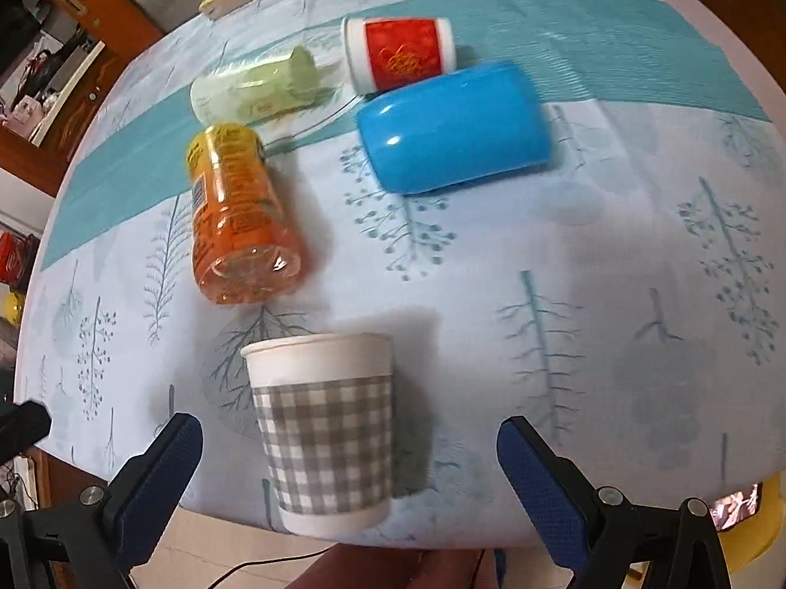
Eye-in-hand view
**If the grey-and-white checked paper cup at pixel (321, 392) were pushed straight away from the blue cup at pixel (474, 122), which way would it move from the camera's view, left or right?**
left

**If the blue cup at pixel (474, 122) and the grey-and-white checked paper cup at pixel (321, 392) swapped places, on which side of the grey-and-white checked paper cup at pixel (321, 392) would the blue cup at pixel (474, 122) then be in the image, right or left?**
left

